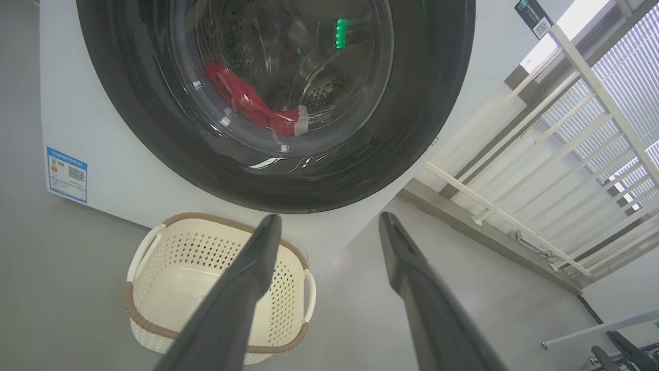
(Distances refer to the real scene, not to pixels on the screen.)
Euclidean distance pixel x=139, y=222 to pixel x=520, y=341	1504 mm
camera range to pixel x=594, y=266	2074 mm
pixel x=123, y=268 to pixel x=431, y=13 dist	652 mm
